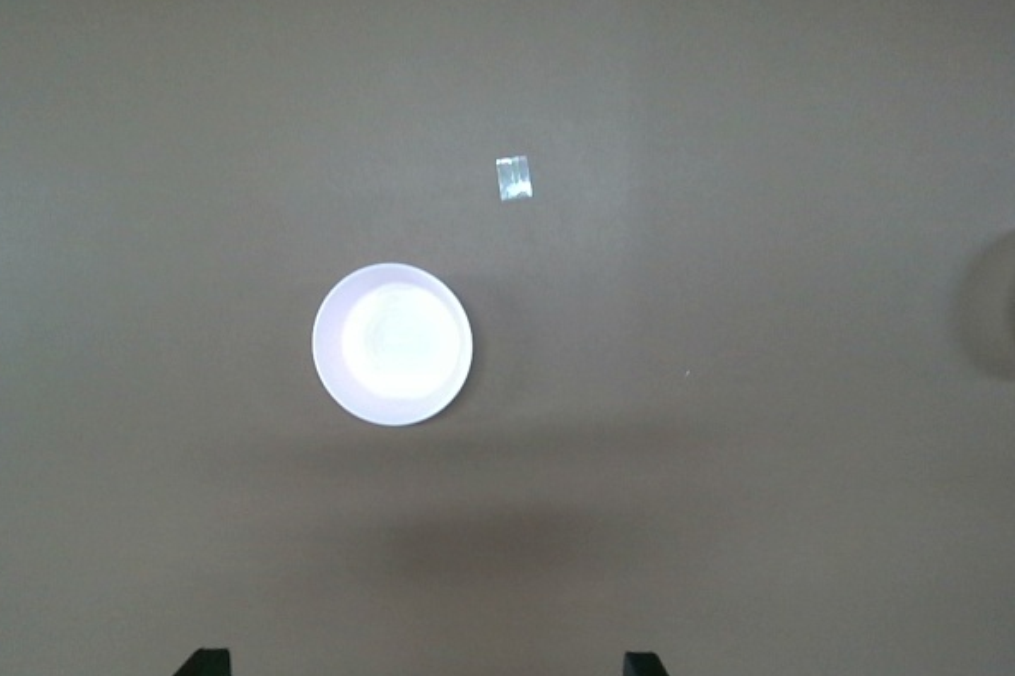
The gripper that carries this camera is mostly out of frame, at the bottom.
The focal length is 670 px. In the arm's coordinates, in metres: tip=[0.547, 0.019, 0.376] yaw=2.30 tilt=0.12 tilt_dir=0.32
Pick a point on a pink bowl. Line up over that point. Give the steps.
Pink bowl: at (394, 341)
Spot straight below the gripper: (482, 396)
Offset right in the image ≈ -0.070 m
Offset up in the image ≈ 0.046 m
Image right, in the arm's axes = (cos(yaw), sin(yaw)) = (cos(2.30), sin(2.30)) = (-0.666, 0.746)
Image up, in the arm's axes = (-sin(yaw), cos(yaw)) = (-0.746, -0.666)
Move = offset right × image right + offset up × image up = -0.070 × (-0.666, 0.746) + 0.046 × (-0.746, -0.666) = (0.012, -0.083) m
Target = tip + move = (0.547, 0.019) + (0.012, -0.083) = (0.559, -0.064) m
Length of the move = √(0.012² + (-0.083)²) = 0.084 m
Lined up before moving (within 0.02 m)? 0.084 ≥ 0.02, so no
